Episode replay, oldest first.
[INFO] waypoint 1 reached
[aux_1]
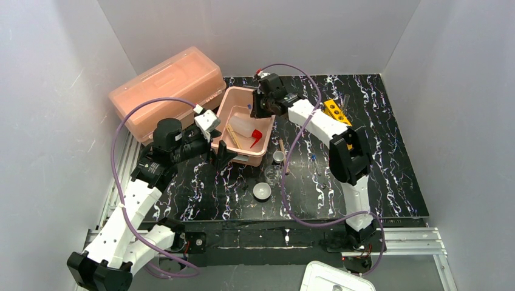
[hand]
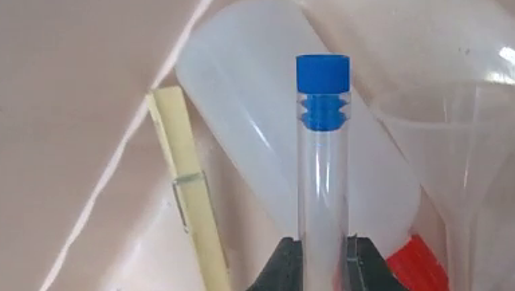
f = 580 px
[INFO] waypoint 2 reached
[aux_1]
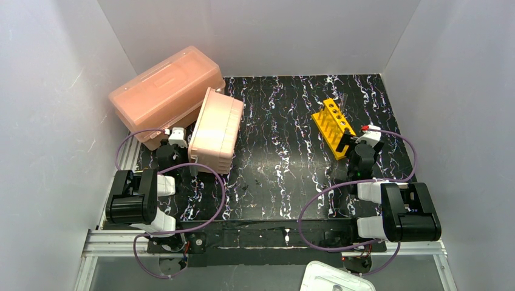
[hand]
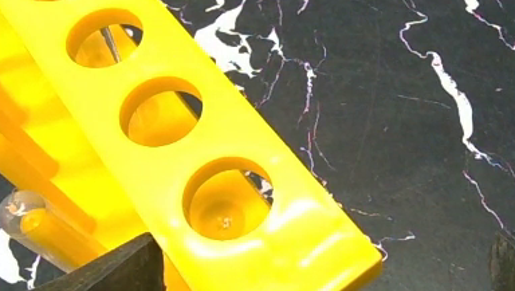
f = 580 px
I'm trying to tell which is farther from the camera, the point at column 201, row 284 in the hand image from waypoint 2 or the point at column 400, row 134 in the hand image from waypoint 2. The point at column 400, row 134 in the hand image from waypoint 2.
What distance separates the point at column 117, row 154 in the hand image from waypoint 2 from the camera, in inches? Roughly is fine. That's 6 inches.
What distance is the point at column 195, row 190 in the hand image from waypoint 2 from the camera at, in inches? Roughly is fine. Maybe 6 inches.
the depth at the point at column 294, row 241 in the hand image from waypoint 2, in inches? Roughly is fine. It's roughly 5 inches from the lens.
